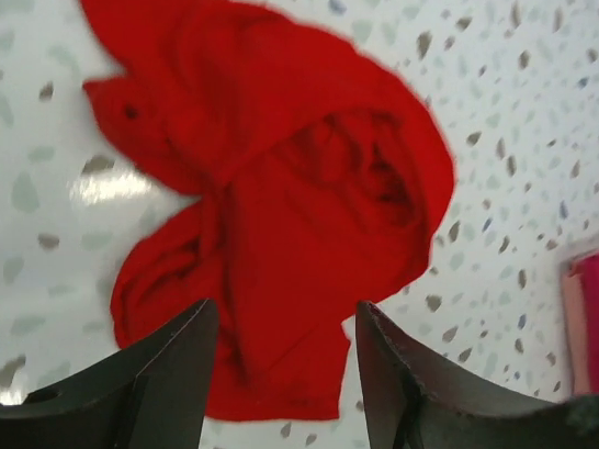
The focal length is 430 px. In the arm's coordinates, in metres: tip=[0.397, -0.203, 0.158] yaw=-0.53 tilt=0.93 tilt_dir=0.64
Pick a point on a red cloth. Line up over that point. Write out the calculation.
Red cloth: at (315, 159)
Going straight down, the gripper lands at: (198, 275)
Error right in the image: about 0.057 m
Error up in the image: about 0.068 m
Image right, in the arm's axes = (cos(yaw), sin(yaw)) = (cos(-0.53), sin(-0.53)) = (0.863, -0.506)
Image up, in the arm's axes = (-sin(yaw), cos(yaw)) = (0.506, 0.863)
Move = error right * image right + error up * image up = 0.057 * (0.863, -0.506) + 0.068 * (0.506, 0.863) = (0.084, 0.030) m
Target = tip + move = (0.397, -0.203) + (0.084, 0.030) = (0.481, -0.173) m
Distance to move = sqrt(0.084^2 + 0.030^2) = 0.089 m
Lined up before moving (within 0.02 m)? 0.089 >= 0.02, so no
